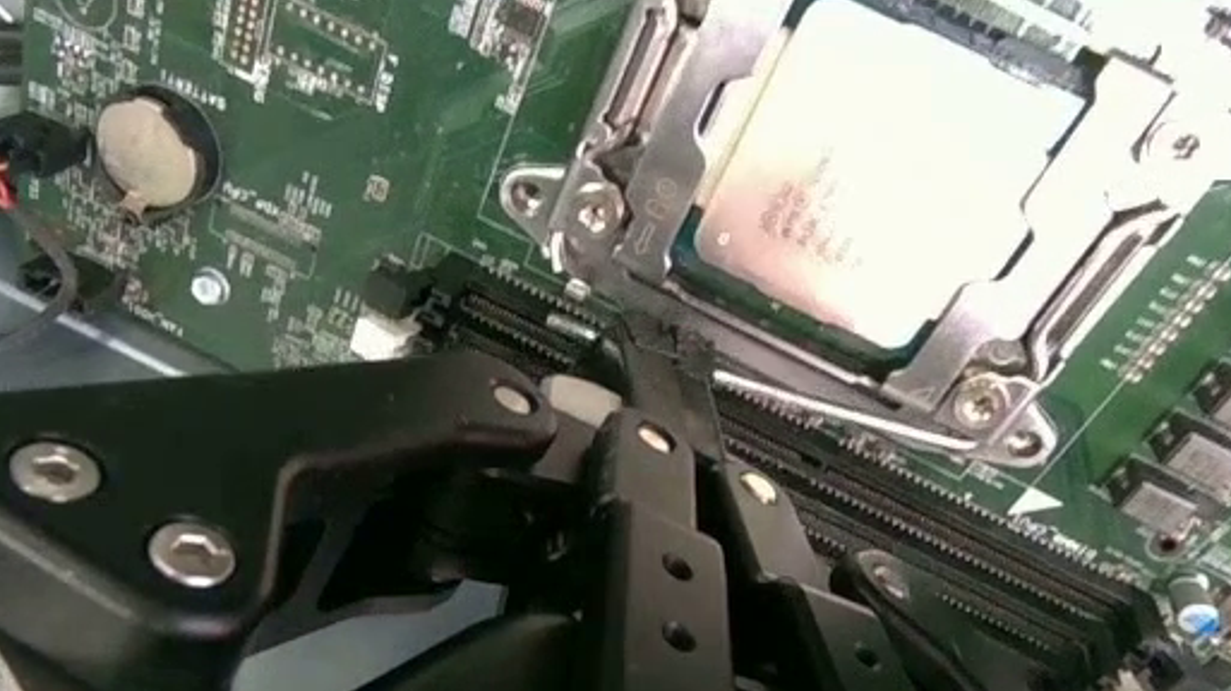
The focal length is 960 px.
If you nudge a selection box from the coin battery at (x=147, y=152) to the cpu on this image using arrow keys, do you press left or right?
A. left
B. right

B

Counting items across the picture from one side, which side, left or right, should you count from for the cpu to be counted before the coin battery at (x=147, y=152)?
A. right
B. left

A

